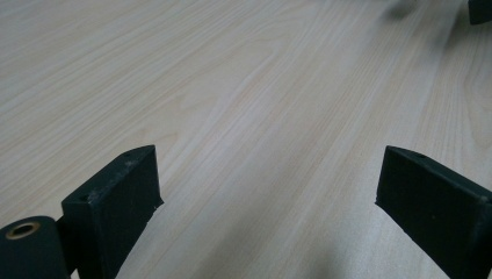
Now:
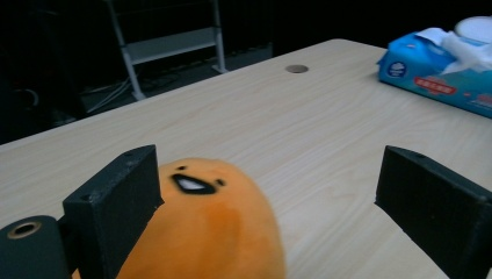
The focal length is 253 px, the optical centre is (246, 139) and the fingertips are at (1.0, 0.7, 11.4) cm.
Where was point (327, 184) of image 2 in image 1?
[140, 125]
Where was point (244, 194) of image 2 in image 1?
out of view
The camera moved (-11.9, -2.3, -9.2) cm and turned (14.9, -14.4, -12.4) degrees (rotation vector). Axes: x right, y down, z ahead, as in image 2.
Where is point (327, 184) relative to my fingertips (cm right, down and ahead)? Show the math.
In image 1: (140, 125)
Lens distortion: small
Without the rotation = (140, 125) rotated by (-14.9, 14.4, 12.4) degrees = (206, 175)
Shift in x = 206 - 327 = -121 px
Pixels from centre = 206 - 246 = -40 px
Depth = (focal length · move right - pixels from centre · move ahead) / shift = (253 · (-11.9) - (-40) · (-9.2)) / (-121) = (-3010.7 - 368) / (-121) = -3378.7 / (-121) = 27.9 cm
Right of the camera ≈ 9.1 cm
Down from the camera ≈ 4.9 cm
Offset = (right, down, depth) - fingertips = (9.1, 4.9, 27.9) - (1.0, 0.7, 11.4) = (8.1, 4.2, 16.5) cm
Would closing now pinch that exact spot? no
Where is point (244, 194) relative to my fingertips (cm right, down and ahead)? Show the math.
In image 1: out of view, so can't triangulate
Depth ≈ 15.7 cm
Right of the camera = (x - centre x) · depth / focal length = (244 - 246) · 15.7 / 253 = -0.1 cm
Down from the camera = (y - centre y) · depth / focal length = (194 - 139) · 15.7 / 253 = 3.4 cm
Offset = (right, down, depth) - fingertips = (-0.1, 3.4, 15.7) - (1.0, 0.7, 11.4) = (-1.1, 2.7, 4.3) cm
Would closing now pinch that exact spot? no
